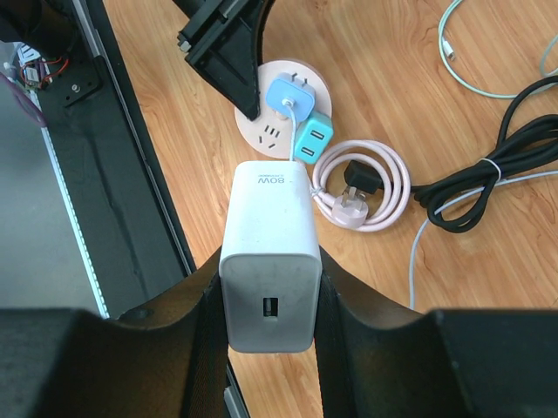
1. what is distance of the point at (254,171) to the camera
13.5 centimeters
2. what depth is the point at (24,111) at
50.1 centimeters
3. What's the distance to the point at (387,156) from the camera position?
35.4 centimeters
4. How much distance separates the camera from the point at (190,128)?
44.2 centimeters
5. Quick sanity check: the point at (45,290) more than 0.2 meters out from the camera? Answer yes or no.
Yes
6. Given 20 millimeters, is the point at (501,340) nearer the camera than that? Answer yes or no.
No
